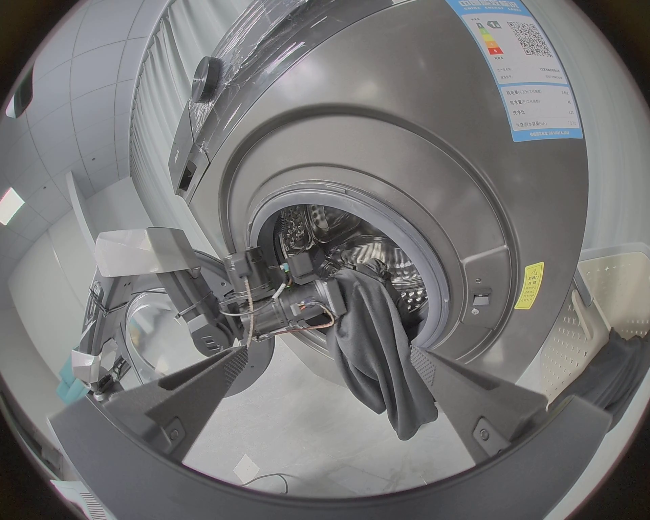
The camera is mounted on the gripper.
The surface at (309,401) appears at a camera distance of 21.4 in.
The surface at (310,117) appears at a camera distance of 4.9 in.
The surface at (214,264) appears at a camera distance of 12.9 in.
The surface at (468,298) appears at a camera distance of 5.9 in.
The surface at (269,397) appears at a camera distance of 23.8 in.
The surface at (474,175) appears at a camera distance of 3.6 in.
